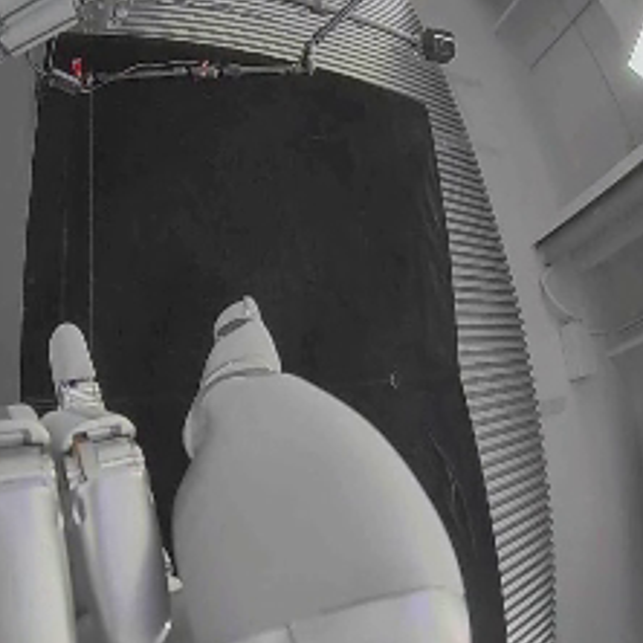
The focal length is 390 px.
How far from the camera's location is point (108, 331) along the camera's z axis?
35.09 inches

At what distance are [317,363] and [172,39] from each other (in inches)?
34.97

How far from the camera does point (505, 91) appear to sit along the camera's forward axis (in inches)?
92.81

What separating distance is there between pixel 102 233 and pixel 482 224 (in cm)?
161.3

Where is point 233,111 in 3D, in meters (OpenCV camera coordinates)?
(-0.243, -0.520, 1.126)

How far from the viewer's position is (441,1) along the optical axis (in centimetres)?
231.1

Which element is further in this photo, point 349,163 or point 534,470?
point 534,470

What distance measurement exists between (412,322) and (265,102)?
75.3 centimetres

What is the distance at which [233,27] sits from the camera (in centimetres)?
114.2

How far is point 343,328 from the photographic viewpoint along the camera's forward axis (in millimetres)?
1218

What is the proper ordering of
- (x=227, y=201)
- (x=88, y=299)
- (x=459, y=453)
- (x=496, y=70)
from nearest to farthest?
(x=88, y=299) < (x=227, y=201) < (x=459, y=453) < (x=496, y=70)

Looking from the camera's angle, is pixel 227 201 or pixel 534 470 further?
pixel 534 470

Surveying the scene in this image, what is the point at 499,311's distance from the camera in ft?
5.65

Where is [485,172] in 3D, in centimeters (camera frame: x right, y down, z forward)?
(86.3, -60.2, 195.6)

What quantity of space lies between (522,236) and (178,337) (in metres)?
1.82

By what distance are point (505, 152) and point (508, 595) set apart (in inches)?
69.78

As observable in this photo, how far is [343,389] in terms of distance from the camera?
116.6 centimetres

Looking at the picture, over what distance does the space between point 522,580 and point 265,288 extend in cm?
143.8

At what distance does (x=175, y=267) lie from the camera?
0.99 meters

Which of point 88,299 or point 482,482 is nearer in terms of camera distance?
point 88,299

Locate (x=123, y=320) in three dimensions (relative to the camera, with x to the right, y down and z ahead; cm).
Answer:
(-50.4, -0.8, 91.2)

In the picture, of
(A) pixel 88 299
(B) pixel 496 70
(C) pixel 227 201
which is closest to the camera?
(A) pixel 88 299

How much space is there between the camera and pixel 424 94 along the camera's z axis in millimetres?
1827
